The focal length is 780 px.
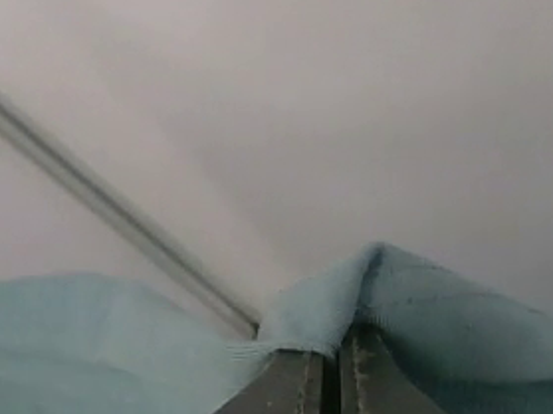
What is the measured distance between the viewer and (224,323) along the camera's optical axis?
107.7 centimetres

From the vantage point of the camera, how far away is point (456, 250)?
2.129 ft

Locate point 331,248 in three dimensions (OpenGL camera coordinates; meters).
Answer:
(0.053, -0.043, -0.759)

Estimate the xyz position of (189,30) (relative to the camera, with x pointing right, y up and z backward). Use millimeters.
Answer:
(-66, 130, -580)

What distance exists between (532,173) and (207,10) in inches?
10.03

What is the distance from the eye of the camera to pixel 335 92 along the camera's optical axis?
0.555m

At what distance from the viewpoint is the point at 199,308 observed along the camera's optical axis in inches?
41.44

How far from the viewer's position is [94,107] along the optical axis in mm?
752

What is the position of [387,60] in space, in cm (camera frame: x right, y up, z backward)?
(7.1, 9.4, -49.8)

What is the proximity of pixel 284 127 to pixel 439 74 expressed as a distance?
17.3 centimetres

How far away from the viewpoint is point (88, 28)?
25.30 inches

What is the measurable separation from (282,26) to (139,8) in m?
0.125

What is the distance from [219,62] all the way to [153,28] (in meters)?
0.056

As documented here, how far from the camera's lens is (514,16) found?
414 millimetres

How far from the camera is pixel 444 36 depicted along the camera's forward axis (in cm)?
45.4

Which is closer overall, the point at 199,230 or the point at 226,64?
the point at 226,64

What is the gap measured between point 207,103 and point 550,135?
29.2cm

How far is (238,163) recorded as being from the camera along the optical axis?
0.707 meters

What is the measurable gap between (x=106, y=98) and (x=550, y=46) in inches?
17.23

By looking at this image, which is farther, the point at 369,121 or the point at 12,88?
the point at 12,88
